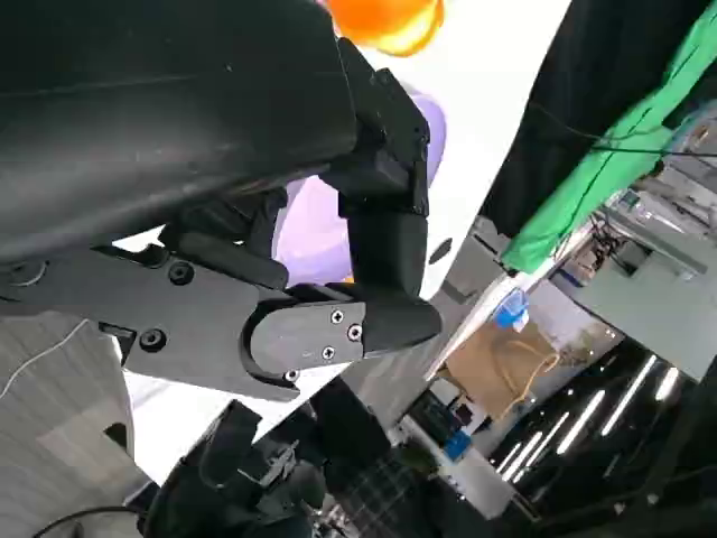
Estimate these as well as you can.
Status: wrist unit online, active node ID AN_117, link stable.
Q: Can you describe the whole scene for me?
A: A black and grey robotic gripper fills much of the view, in front of a white tabletop holding a purple item and a shiny orange one. The picture is tilted, and behind the table there is a cluttered room with a bright green strip of material, a cardboard-brown item and rows of ceiling lights.
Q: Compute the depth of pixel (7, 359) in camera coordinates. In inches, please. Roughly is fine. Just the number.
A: 43
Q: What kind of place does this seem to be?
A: It looks like a cluttered indoor workshop or lab with a plank-patterned floor.
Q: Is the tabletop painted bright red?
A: No, it's white.
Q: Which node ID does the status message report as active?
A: AN_117
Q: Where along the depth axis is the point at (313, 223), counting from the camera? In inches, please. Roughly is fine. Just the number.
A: 15
